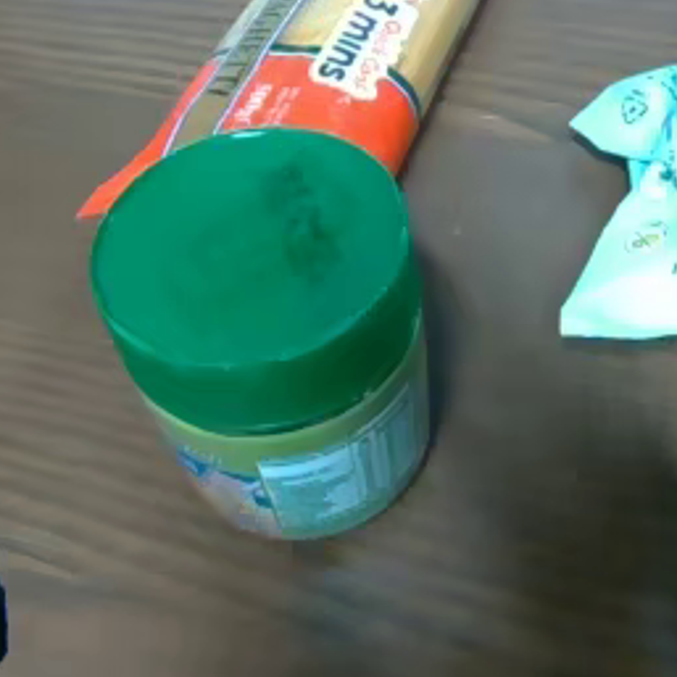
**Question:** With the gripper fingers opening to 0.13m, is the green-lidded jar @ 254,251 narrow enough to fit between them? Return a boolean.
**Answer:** true

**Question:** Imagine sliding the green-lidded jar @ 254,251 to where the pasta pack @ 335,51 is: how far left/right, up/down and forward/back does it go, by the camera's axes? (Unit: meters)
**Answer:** right: 0.006 / up: 0.072 / forward: 0.117

